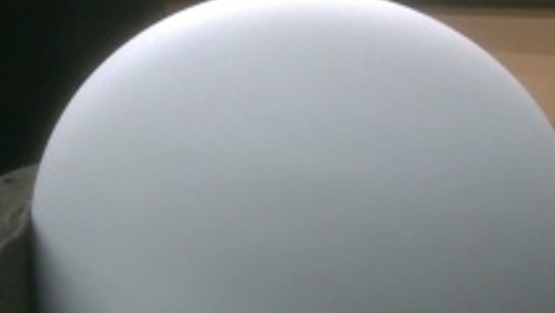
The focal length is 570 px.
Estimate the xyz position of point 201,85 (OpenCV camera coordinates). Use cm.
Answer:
(-1.0, -0.9, 7.2)

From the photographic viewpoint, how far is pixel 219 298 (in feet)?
0.222

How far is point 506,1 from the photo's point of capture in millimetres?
1040

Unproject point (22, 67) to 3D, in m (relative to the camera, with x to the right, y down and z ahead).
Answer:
(-0.646, -0.227, 1.390)

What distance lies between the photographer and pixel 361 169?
0.069 meters

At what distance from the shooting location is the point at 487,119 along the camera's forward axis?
7.4 centimetres

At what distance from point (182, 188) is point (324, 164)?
0.017 metres

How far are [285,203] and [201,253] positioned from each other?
0.46 inches

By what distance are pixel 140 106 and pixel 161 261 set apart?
0.020 m

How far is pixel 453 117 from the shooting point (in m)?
0.072

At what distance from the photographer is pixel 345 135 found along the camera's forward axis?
0.229ft

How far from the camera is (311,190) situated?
0.224 feet

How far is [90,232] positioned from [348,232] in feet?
0.106

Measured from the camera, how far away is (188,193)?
6.9 centimetres

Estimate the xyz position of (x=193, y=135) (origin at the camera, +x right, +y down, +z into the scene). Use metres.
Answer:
(-0.011, -0.003, 0.071)

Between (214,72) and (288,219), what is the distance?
21 mm

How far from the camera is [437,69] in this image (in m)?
0.074
